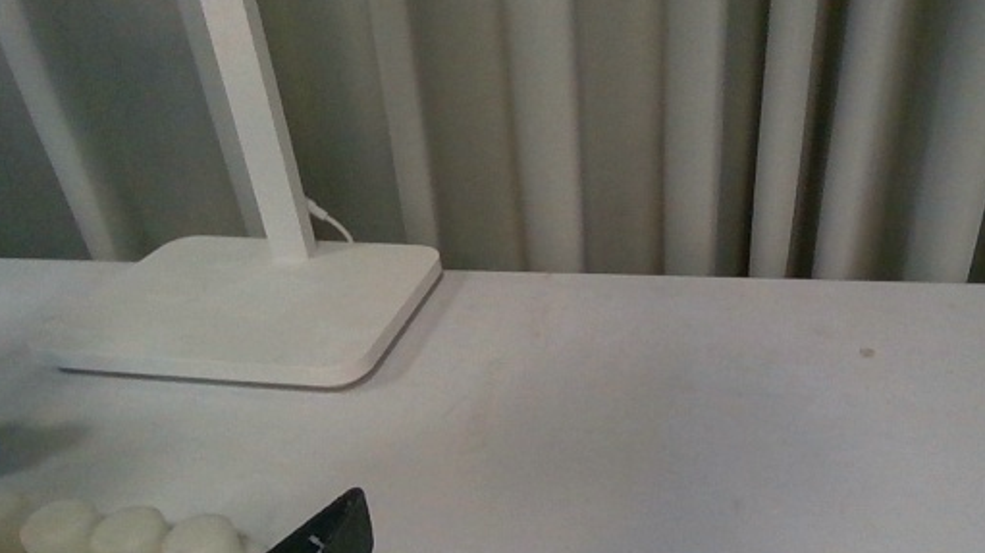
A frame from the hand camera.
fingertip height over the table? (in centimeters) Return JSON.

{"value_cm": 17.2}

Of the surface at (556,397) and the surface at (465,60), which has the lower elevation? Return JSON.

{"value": "surface at (556,397)"}

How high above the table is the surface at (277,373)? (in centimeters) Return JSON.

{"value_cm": 1.5}

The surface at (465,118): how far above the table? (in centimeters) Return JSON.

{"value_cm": 10.2}

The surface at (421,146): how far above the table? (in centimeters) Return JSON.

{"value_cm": 8.7}

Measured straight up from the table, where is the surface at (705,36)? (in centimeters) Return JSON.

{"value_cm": 16.2}

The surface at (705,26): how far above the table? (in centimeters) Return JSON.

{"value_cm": 16.8}

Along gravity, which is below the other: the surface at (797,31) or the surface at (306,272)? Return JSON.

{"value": "surface at (306,272)"}

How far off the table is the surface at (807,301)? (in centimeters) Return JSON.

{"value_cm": 0.0}

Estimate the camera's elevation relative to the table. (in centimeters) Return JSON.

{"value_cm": 24.2}

